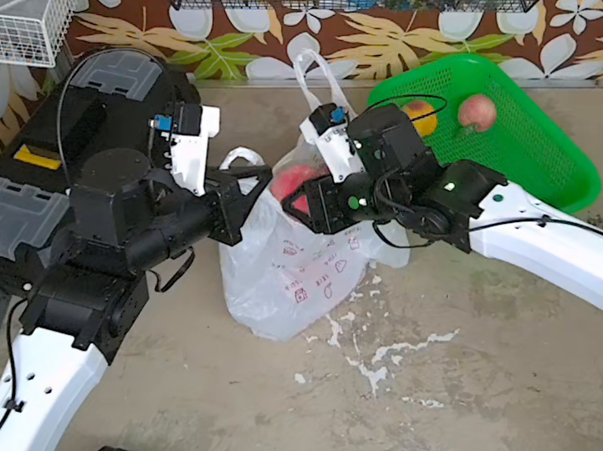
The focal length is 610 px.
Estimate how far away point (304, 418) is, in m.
0.84
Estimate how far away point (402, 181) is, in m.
0.62
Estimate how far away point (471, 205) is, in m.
0.58
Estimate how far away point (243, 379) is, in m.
0.86
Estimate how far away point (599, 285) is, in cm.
50.2
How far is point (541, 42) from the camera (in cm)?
119.8
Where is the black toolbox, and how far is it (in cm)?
(116, 97), 96.9 cm
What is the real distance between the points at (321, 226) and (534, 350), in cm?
43.5
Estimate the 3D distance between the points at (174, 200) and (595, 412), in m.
0.65
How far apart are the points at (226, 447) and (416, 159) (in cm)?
48.5
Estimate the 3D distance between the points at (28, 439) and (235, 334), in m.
0.49
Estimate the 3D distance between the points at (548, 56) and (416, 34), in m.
0.27
